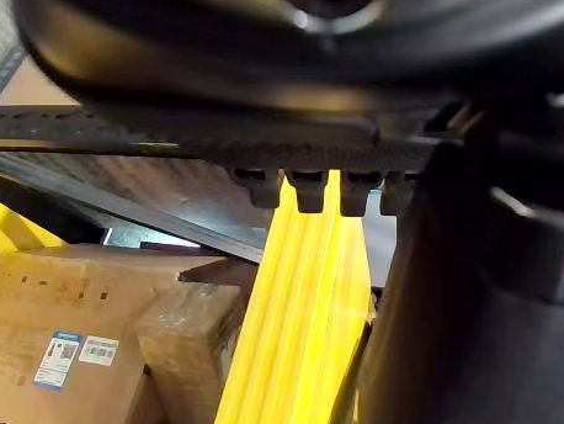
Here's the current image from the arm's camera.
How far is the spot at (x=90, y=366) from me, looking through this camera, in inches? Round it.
17 in
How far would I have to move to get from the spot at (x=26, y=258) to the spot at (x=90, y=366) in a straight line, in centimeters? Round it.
22 cm
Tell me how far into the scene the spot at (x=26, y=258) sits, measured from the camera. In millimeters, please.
568 mm
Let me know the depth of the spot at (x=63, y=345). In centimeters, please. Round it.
47 cm
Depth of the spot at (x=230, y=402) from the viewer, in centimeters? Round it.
22 cm
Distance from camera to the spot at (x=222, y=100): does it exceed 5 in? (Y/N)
N
